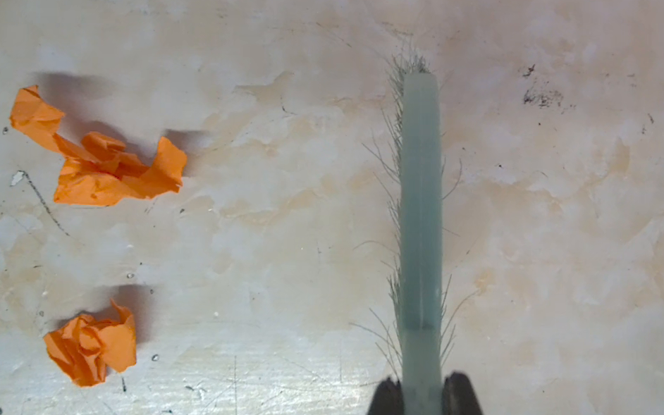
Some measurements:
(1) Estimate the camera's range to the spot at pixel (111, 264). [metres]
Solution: 0.258m.
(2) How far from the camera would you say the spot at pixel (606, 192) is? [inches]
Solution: 10.6in.
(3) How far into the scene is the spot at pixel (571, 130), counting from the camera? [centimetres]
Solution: 26.3cm.
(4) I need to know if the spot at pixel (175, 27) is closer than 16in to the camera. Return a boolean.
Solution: True
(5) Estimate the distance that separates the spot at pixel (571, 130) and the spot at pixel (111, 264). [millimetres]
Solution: 255mm.
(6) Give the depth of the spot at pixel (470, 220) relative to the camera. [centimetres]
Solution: 26.6cm.
